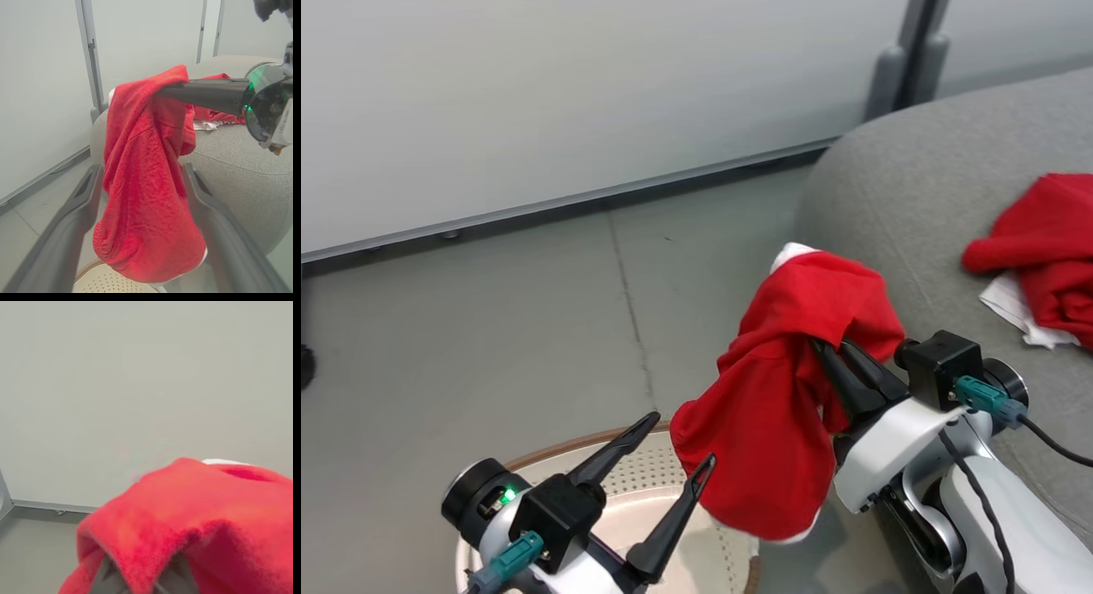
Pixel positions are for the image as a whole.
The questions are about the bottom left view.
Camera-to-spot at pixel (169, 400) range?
about 70.6 cm
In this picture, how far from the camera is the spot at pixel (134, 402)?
about 72.4 cm
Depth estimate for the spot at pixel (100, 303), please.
about 65.4 cm
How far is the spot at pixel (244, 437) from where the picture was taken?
about 70.7 cm
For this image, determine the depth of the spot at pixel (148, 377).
about 69.5 cm
